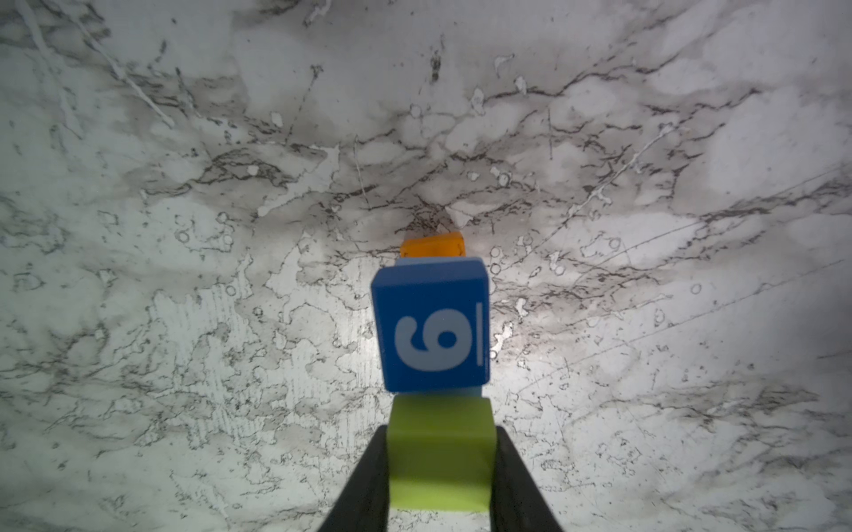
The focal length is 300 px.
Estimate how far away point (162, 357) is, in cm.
16.2
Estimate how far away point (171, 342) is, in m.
0.159
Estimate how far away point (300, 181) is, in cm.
13.6
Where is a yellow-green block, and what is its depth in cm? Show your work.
Position in the image: (442, 433)
Edges: (387, 451), (494, 454)
Apparent size = √((494 - 387)² + (454 - 451)²) = 107 px
Real size ≈ 3.0 cm
Depth = focal length · real size / apparent size = 300 · 3.0 / 107 = 8.4 cm
